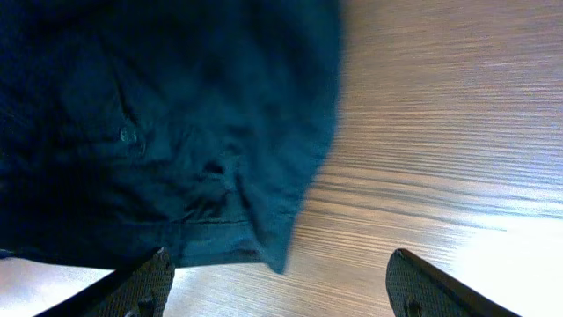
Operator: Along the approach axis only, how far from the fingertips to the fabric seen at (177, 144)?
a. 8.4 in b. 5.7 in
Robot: b
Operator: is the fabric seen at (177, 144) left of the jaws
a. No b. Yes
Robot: b
